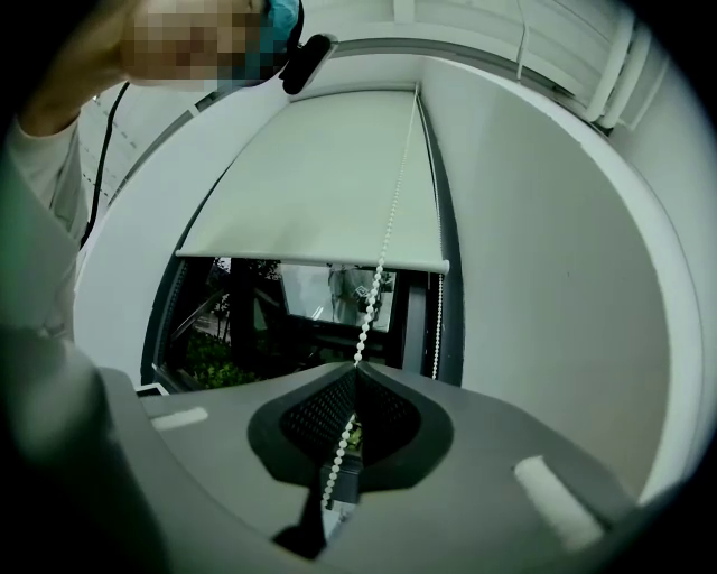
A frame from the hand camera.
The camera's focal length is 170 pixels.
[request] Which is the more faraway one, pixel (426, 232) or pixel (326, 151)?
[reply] pixel (326, 151)
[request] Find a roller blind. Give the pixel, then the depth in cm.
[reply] (325, 179), 32.7cm
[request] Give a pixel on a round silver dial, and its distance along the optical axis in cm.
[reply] I'd need a view that shows the round silver dial, and this one doesn't.
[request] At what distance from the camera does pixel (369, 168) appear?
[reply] ~32.8cm
